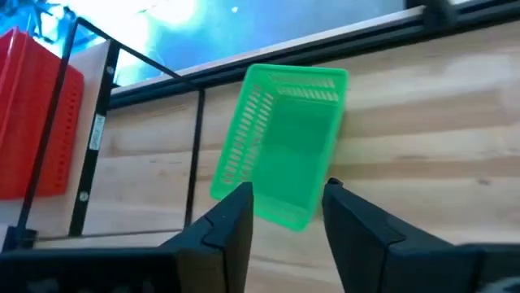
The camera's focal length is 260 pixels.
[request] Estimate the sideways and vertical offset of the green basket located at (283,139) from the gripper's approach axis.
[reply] Right: 1.2 centimetres, then down: 4.8 centimetres.
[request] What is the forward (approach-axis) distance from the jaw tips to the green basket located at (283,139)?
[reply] Around 20.7 centimetres.
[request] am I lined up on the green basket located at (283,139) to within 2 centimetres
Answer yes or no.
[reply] No.
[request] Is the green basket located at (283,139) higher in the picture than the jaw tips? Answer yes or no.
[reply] Yes.
